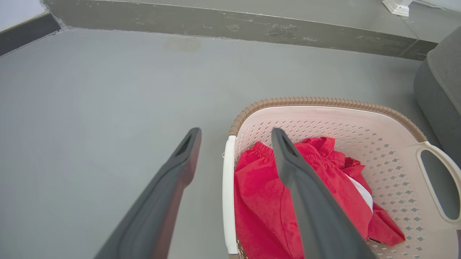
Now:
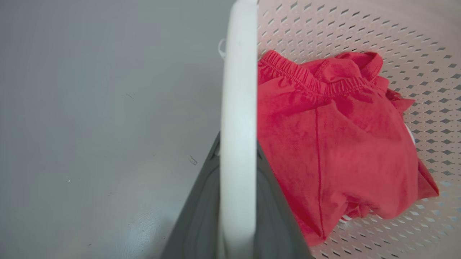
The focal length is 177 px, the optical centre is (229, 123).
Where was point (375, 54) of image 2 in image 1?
moved
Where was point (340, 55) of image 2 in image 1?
moved
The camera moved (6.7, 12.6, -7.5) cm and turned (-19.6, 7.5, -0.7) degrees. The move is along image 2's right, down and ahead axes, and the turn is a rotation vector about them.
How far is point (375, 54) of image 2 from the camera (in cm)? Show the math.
In image 1: it moved, so can't triangulate
Estimated depth ≈ 18.1 cm
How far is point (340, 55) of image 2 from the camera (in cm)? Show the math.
In image 1: it moved, so can't triangulate
Estimated depth ≈ 18.0 cm
